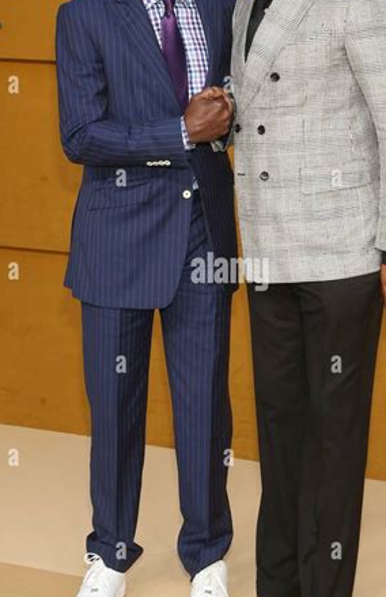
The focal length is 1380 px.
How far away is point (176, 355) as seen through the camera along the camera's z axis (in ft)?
9.88

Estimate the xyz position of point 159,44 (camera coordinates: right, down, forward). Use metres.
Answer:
(-0.07, -0.53, 2.85)

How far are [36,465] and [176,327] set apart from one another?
4.05 ft

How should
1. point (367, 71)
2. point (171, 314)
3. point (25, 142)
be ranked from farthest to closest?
point (25, 142) → point (171, 314) → point (367, 71)

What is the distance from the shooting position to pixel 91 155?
284 cm

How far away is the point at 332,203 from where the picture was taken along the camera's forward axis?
2.61 m

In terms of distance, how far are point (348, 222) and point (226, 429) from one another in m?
0.71

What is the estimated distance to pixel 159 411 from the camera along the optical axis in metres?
4.23

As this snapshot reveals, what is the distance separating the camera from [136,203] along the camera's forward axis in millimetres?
2880

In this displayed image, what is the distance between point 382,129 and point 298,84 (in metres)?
0.18

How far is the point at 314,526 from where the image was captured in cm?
275

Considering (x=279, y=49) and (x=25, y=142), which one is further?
(x=25, y=142)

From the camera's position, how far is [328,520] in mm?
2732

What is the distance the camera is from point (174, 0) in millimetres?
2876

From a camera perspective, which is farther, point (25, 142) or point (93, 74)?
point (25, 142)

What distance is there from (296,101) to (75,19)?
54cm

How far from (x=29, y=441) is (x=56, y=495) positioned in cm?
53

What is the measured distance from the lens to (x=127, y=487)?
309 centimetres

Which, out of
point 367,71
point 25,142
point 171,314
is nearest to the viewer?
point 367,71

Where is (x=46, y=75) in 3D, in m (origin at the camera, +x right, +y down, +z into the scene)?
(-0.44, -0.68, 4.21)

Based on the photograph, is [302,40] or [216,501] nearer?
[302,40]

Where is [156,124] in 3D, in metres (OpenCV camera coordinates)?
(-0.07, -0.35, 2.79)

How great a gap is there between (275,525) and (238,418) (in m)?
1.22
